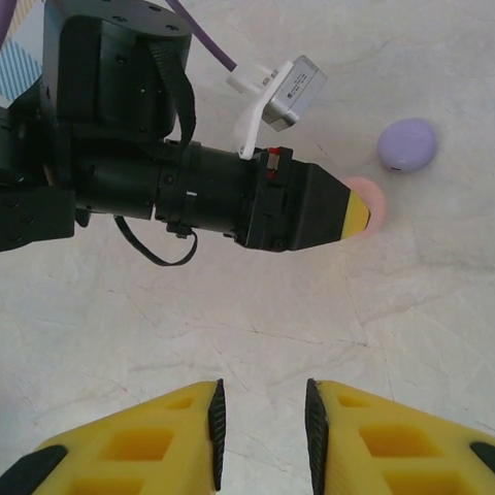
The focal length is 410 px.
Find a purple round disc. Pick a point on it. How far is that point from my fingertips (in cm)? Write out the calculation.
Where the fingertips would meet: pixel (264, 401), depth: about 9.3 cm
Purple round disc: pixel (408, 143), depth: about 35.2 cm
Ahead = object depth - fingertip depth = 35.2 - 9.3 = 25.9 cm
Right of the fingertips: about 13.0 cm
Down from the fingertips: about -12.7 cm
Total distance = sqrt(ahead^2 + right^2 + down^2) = sqrt(25.9^2 + 13.0^2 + (-12.7)^2) = 31.6 cm
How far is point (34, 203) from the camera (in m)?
0.212
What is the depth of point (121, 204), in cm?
25.0
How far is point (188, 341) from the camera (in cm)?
38.6
